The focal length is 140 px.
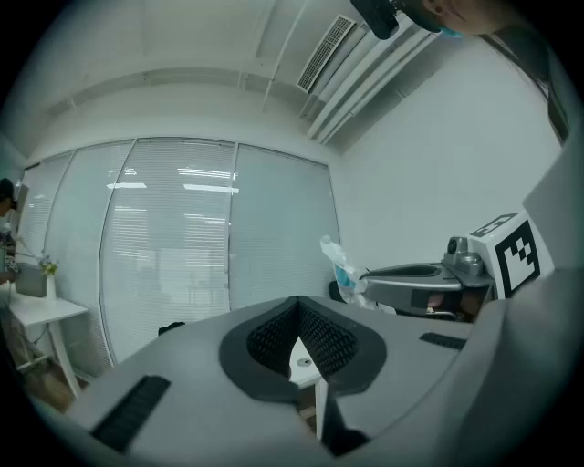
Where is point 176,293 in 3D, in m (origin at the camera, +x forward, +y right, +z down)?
(0.731, -0.807, 0.422)

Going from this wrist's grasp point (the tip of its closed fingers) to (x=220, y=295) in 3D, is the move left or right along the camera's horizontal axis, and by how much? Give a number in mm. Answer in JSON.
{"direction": "left", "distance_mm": 527}

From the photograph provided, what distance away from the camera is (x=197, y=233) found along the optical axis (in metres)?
0.89

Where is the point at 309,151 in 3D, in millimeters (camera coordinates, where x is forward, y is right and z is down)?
(1529, 190, -975)

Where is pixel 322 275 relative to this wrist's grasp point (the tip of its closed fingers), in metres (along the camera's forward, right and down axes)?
(1.110, 0.253, 0.343)

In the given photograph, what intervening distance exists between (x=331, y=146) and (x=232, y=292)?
6.916 ft

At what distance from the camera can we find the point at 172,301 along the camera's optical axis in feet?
2.31

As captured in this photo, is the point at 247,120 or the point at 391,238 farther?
the point at 247,120

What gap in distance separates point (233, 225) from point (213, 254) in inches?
10.41

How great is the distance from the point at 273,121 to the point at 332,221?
4.654 ft

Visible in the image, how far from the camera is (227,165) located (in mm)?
1096

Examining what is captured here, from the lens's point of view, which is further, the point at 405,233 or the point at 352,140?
the point at 352,140

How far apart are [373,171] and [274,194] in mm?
1091

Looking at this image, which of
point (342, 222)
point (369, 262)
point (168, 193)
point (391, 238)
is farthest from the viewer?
point (342, 222)

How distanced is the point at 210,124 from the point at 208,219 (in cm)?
106.6

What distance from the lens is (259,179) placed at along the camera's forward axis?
1.19 metres

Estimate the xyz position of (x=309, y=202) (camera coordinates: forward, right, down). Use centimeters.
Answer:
(135.6, 15.7, -30.1)

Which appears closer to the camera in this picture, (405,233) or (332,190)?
(405,233)

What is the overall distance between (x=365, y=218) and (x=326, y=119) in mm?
1335

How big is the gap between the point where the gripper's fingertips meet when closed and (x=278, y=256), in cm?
100.6

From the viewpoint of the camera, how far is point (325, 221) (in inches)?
54.21

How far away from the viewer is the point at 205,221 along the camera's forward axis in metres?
0.93

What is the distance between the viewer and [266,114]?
1423 mm

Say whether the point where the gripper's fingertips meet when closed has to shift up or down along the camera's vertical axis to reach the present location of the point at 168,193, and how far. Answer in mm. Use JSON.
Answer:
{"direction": "up", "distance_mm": 354}

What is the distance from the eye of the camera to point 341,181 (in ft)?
5.31

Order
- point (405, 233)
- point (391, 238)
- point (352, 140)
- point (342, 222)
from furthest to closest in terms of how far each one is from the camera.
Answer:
point (352, 140)
point (342, 222)
point (391, 238)
point (405, 233)

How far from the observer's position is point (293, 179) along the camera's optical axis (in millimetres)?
1342
